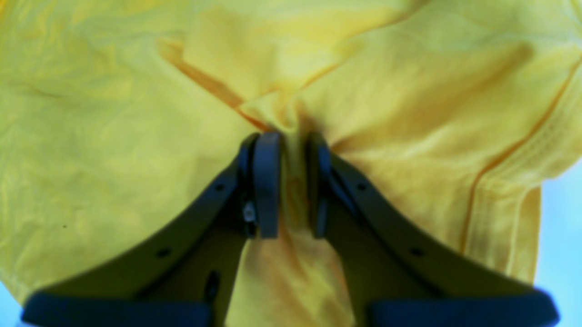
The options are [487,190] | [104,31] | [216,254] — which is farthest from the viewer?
[104,31]

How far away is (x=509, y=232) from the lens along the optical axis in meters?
0.102

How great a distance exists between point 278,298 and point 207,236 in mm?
71

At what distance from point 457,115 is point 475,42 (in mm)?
33

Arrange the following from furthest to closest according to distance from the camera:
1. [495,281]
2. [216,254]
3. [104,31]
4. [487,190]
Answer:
[104,31]
[487,190]
[216,254]
[495,281]

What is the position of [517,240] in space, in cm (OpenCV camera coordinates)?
(9.2, 3.1, 10.1)

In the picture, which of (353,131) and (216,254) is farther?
(353,131)

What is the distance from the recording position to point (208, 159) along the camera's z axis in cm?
13.1

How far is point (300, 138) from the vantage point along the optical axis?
118mm

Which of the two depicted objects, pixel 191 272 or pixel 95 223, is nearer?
pixel 191 272

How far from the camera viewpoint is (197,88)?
13.1cm

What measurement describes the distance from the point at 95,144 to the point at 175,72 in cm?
6.1

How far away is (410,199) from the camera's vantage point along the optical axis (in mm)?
110

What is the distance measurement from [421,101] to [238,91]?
0.088 m

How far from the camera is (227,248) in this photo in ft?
0.270

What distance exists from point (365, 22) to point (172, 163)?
0.121 m

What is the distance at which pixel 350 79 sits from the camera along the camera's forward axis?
0.376ft

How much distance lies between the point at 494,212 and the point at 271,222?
0.093m

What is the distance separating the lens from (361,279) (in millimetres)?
76

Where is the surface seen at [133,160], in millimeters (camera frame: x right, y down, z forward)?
(-86, -2, 134)

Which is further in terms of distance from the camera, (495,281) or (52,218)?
(52,218)

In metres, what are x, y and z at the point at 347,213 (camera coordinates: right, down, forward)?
(0.017, 0.016, 0.078)

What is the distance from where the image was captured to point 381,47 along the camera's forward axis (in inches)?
4.49
